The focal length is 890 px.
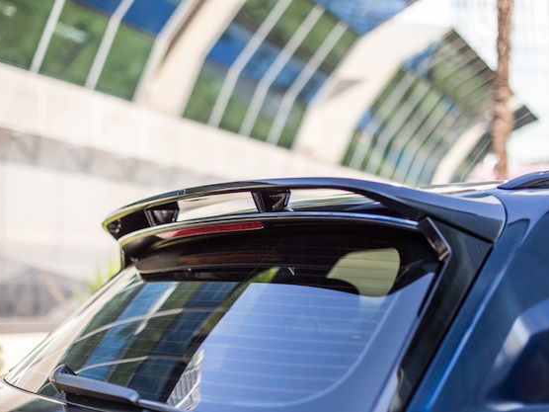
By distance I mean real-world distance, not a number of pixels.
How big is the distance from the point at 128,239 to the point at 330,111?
27.0m

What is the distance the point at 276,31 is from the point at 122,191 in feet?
19.7

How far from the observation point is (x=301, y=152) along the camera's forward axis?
27.6m

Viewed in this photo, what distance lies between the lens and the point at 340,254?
2.01 metres

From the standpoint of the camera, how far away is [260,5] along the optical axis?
69.2ft

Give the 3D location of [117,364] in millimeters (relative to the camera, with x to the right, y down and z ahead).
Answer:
(-381, 385, 2166)

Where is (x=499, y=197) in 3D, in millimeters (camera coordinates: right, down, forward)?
(518, -20, 2045)

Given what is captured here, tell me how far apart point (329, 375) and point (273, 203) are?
52cm

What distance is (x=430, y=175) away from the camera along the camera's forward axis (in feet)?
153

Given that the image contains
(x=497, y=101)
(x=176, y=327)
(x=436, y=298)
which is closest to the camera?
(x=436, y=298)

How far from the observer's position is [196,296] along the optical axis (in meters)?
2.22

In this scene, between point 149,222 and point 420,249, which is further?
point 149,222

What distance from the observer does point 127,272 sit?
103 inches

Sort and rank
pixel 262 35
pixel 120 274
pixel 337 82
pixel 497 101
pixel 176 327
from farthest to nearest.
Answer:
pixel 337 82
pixel 262 35
pixel 497 101
pixel 120 274
pixel 176 327

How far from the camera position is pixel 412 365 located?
1.69 m

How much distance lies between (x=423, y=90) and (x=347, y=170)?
676cm

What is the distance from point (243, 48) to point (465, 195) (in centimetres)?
2049

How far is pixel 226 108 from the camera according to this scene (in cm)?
2269

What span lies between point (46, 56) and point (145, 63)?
10.8 feet

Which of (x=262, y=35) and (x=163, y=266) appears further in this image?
(x=262, y=35)

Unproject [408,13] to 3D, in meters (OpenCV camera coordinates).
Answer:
(4.30, -6.18, 28.50)

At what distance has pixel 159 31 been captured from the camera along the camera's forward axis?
19136 mm
